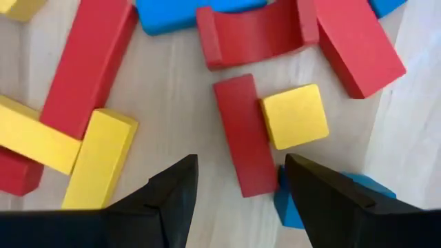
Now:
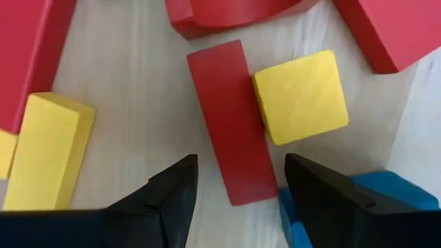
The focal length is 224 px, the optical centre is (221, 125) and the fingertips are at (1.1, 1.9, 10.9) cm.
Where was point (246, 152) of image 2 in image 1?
[255, 155]
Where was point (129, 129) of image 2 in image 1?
[164, 138]
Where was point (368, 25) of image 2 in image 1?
[343, 65]
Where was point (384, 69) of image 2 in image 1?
[355, 95]
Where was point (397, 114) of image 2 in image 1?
[368, 128]
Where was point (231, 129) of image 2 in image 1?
[243, 137]
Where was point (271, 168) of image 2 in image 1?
[273, 168]
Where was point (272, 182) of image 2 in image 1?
[274, 178]
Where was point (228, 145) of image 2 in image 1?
[241, 149]
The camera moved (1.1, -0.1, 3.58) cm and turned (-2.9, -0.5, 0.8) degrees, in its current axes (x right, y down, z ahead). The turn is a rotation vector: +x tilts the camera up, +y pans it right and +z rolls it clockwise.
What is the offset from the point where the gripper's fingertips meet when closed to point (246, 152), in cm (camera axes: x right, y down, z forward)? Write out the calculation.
Same point in image 1: (255, 155)
Lens distortion: small, but the point shifts too little to triangulate reliably
Depth by eye ~ 11.0 cm
Right of the camera = (x - centre x) * depth / focal length = (246 - 221) * 11.0 / 224 = 1.2 cm
Down from the camera = (y - centre y) * depth / focal length = (152 - 125) * 11.0 / 224 = 1.3 cm
From the fingertips = (right, down, depth) - fingertips = (1.2, 1.3, 11.0) - (1.1, 1.9, 10.9) = (0.1, -0.6, 0.1) cm
Between the fingers? yes
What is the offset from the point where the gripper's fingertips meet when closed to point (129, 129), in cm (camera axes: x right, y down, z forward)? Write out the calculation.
Same point in image 1: (164, 138)
Lens distortion: small
Without the rotation = (164, 138) rotated by (2.9, 0.5, -0.8) degrees = (166, 127)
Parallax in x = 166 - 129 = 37 px
Pixels from centre = 166 - 221 = -55 px
Depth = (focal length * move right - pixels from centre * move ahead) / parallax = (224 * 1.1 - (-55) * 3.58) / 37 = (246.4 - (-196.9)) / 37 = 443.3 / 37 = 12.0 cm
Right of the camera = (x - centre x) * depth / focal length = (129 - 221) * 12.0 / 224 = -4.9 cm
Down from the camera = (y - centre y) * depth / focal length = (129 - 125) * 12.0 / 224 = 0.2 cm
From the fingertips = (right, down, depth) - fingertips = (-4.9, 0.2, 12.0) - (1.1, 1.9, 10.9) = (-6.0, -1.7, 1.1) cm
Between the fingers? no
